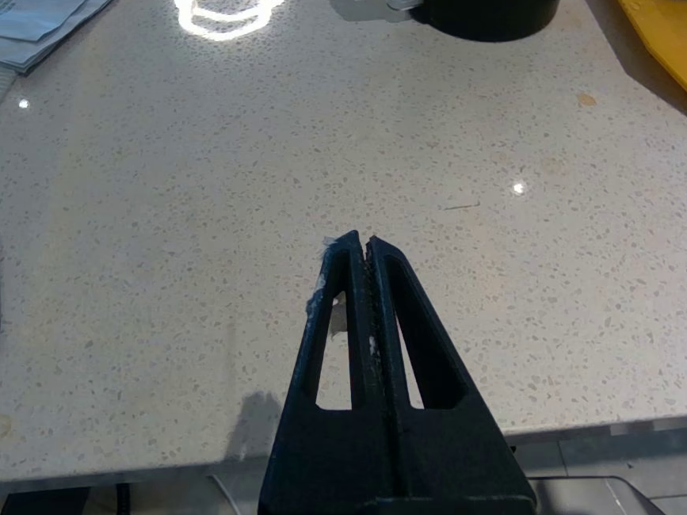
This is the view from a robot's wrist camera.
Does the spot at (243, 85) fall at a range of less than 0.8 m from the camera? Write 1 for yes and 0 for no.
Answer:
1
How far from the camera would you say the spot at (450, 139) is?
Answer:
Estimated at 0.397 m.
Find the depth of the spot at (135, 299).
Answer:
Close to 0.321 m.
